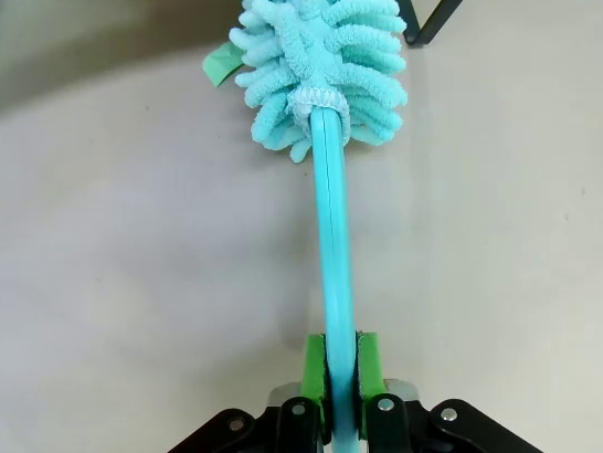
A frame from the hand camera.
point (135, 69) distance to camera (m): 0.204
the teal duster at (320, 56) depth estimate (m): 0.129
distance from the teal duster at (320, 56) to point (137, 244) (m): 0.133
straight-line distance point (373, 186) to point (528, 132) (m): 0.111
farther one between point (528, 132) and point (363, 385): point (528, 132)
